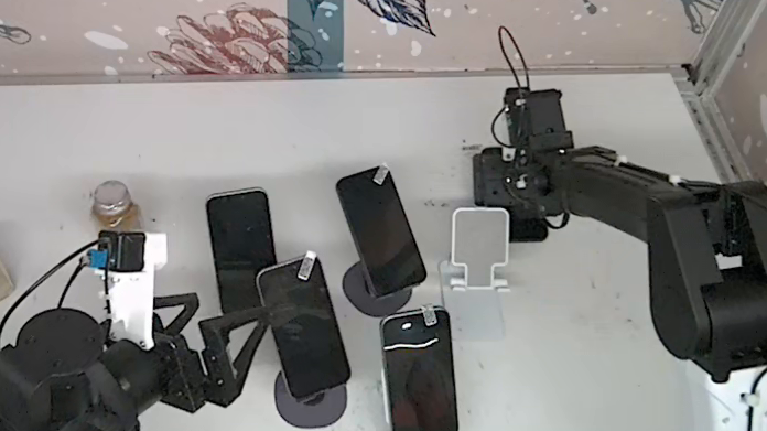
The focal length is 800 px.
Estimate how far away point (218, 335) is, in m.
0.61
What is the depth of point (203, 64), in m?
1.26
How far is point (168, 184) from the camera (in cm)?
109.7
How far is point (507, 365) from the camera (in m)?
0.94
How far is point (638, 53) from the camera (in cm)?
124.8
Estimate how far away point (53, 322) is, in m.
0.55
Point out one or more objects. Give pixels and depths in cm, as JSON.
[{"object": "green-edged phone", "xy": [242, 238], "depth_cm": 89.7}]
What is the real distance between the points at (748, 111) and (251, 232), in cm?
78.4
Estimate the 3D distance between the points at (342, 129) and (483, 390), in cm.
47.3
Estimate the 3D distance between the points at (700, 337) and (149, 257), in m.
0.42
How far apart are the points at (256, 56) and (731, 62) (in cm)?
72.6
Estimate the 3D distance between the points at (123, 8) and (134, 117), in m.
0.17
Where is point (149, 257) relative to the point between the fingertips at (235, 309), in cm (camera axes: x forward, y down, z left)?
-7.6, -5.7, 6.4
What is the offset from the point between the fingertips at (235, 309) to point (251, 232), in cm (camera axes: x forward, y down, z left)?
18.3, -4.9, -0.8
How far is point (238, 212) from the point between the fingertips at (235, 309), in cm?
19.2
